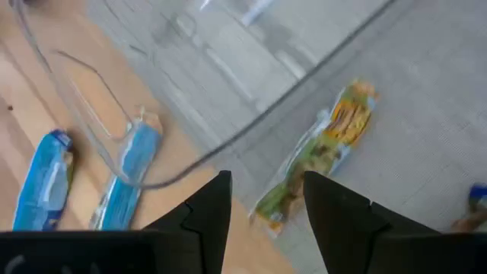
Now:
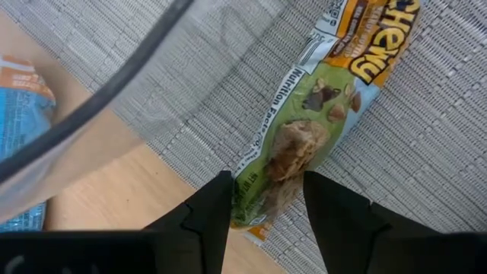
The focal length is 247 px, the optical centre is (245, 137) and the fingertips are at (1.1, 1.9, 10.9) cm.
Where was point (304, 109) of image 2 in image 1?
[311, 155]
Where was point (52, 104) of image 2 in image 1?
[160, 136]
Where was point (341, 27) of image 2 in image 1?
[333, 116]
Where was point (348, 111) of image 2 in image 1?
[334, 159]
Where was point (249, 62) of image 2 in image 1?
[281, 126]
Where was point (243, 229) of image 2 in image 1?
[264, 223]
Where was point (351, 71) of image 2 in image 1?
[337, 138]
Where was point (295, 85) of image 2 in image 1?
[307, 142]
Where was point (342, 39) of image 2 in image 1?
[333, 122]
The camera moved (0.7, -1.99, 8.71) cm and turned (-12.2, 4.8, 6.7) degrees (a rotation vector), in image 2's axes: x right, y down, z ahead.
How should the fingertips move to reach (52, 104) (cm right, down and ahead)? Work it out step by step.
Same point in image 1: (160, 136)
Lens distortion: small
With the camera's turn undone = (160, 136) rotated by (12.2, -4.8, -6.7) degrees = (131, 94)
Shift in x = 131 - 52 = 79 px
Pixels from centre = 131 - 245 = -114 px
Depth = (focal length × move right - pixels from centre × move ahead) / shift = (247 × 0.7 - (-114) × 8.71) / 79 = (172.9 - (-992.94)) / 79 = 1165.84 / 79 = 14.8 cm
Right of the camera ≈ -11.8 cm
Down from the camera ≈ -2.0 cm
From the fingertips = (right, down, depth) - fingertips = (-11.8, -2.0, 14.8) - (1.1, 1.9, 10.9) = (-12.9, -3.9, 3.9) cm
Would closing now pinch that exact spot? no
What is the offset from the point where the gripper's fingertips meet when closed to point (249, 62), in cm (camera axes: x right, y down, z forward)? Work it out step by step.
Same point in image 1: (281, 126)
Lens distortion: small
With the camera's turn undone = (281, 126) rotated by (12.2, -4.8, -6.7) degrees = (256, 69)
Shift in x = 256 - 249 = 7 px, too small to triangulate
Depth by eye ≈ 11.8 cm
Right of the camera = (x - centre x) × depth / focal length = (249 - 245) × 11.8 / 247 = 0.2 cm
Down from the camera = (y - centre y) × depth / focal length = (62 - 137) × 11.8 / 247 = -3.6 cm
From the fingertips = (right, down, depth) - fingertips = (0.2, -3.6, 11.8) - (1.1, 1.9, 10.9) = (-0.9, -5.5, 0.9) cm
Would closing now pinch that exact spot? no
